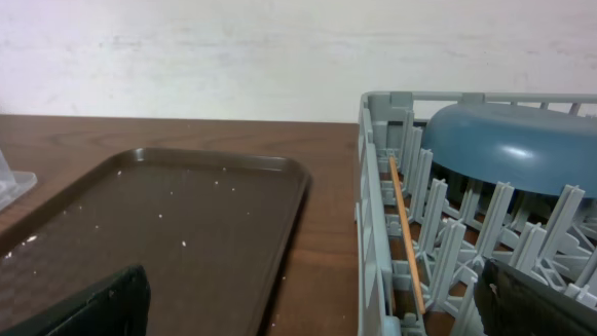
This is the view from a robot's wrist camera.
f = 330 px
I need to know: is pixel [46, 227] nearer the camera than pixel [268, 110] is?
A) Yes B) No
A)
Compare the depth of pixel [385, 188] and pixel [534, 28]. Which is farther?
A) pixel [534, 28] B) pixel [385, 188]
A)
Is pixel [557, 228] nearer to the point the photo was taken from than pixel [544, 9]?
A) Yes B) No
A)
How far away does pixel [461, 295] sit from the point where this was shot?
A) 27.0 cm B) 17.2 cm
A)
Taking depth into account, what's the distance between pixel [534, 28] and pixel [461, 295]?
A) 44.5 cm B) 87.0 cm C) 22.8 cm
A)
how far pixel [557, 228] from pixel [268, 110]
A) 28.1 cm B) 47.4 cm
B)
